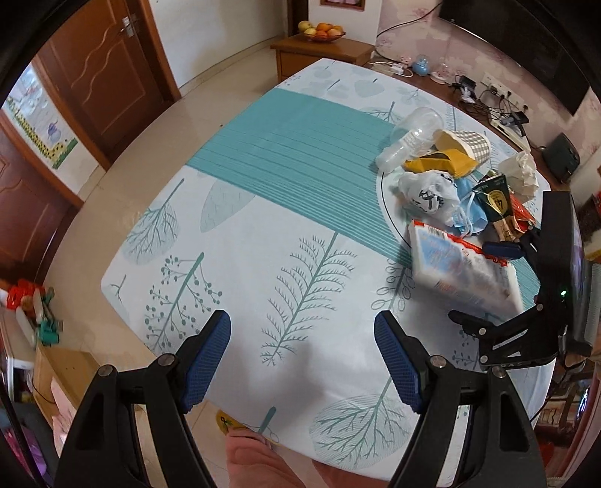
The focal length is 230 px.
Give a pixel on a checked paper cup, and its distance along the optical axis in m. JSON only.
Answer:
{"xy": [473, 145], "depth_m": 0.238}

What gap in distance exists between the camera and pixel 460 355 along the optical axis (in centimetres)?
18.6

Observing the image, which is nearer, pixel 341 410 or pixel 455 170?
pixel 341 410

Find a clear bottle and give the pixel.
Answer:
[409, 135]

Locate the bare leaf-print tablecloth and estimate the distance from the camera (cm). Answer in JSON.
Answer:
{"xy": [263, 233], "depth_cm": 24.1}

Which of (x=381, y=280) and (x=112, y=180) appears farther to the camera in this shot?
(x=112, y=180)

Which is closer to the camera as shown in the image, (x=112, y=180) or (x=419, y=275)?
(x=419, y=275)

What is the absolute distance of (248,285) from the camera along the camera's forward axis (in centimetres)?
22.1

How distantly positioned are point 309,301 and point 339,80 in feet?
1.399

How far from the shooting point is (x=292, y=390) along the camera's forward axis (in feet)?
0.601

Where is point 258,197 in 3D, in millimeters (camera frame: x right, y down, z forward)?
(-47, -65, 258)

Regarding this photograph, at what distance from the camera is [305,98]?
1.104 ft

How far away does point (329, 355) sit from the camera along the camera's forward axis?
0.195m

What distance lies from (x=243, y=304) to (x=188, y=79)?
2.264 metres

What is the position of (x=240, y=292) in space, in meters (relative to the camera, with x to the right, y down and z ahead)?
(-0.058, 0.038, 0.218)

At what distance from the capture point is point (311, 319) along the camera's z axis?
208mm

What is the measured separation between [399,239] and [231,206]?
0.632ft

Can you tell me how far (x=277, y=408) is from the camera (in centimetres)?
17.7

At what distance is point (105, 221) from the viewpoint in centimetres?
104.2

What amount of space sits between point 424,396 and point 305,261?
0.579 ft
